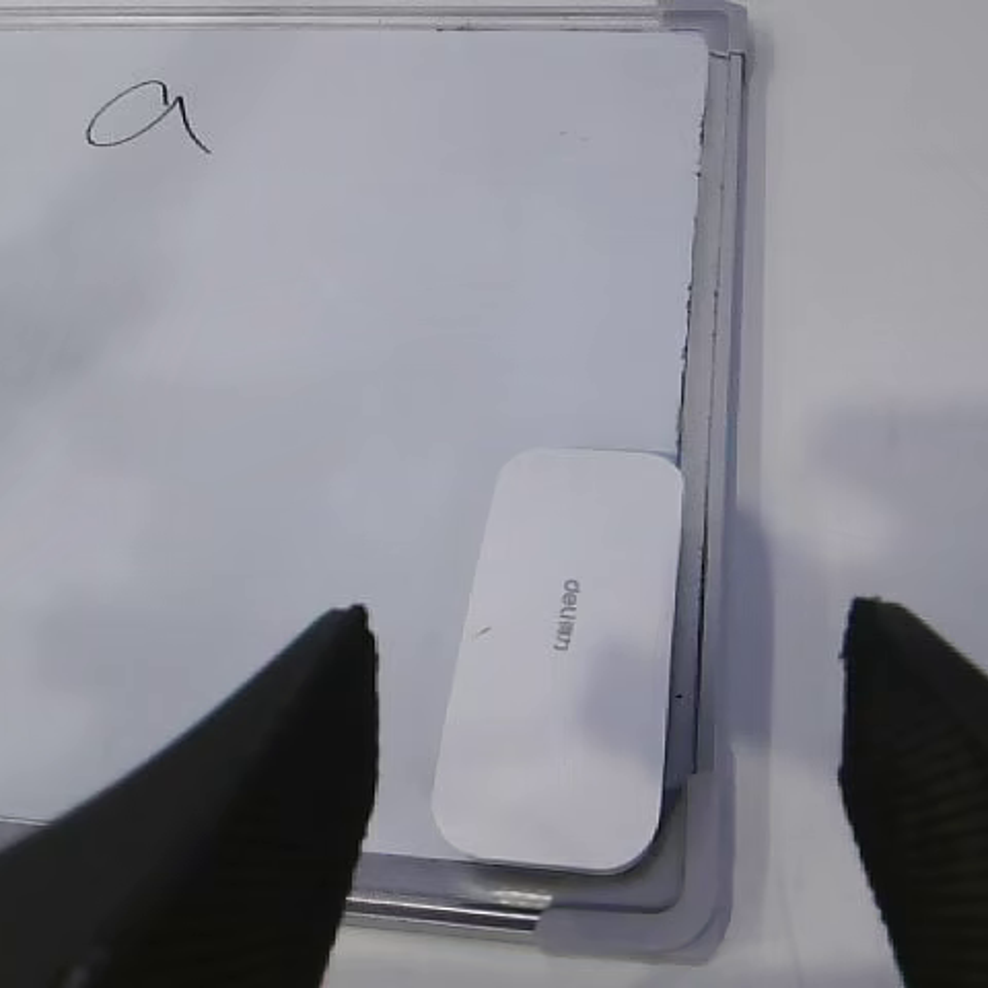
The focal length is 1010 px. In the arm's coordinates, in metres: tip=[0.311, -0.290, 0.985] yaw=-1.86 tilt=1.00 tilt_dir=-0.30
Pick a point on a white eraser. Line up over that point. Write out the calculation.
White eraser: at (565, 659)
Going straight down, the gripper lands at: (579, 912)
Offset right in the picture ≈ -0.004 m
Offset up in the picture ≈ 0.063 m
Picture right, in the arm's axes = (cos(yaw), sin(yaw)) = (cos(-1.86), sin(-1.86)) = (-0.285, -0.958)
Picture up, in the arm's axes = (-sin(yaw), cos(yaw)) = (0.958, -0.285)
Move = offset right * picture right + offset up * picture up = -0.004 * (-0.285, -0.958) + 0.063 * (0.958, -0.285) = (0.061, -0.014) m
New position = tip + move = (0.311, -0.290) + (0.061, -0.014) = (0.372, -0.304) m
Distance to move = sqrt(0.061^2 + (-0.014)^2) = 0.063 m
Lined up already (within 0.02 m)? 0.063 >= 0.02, so no
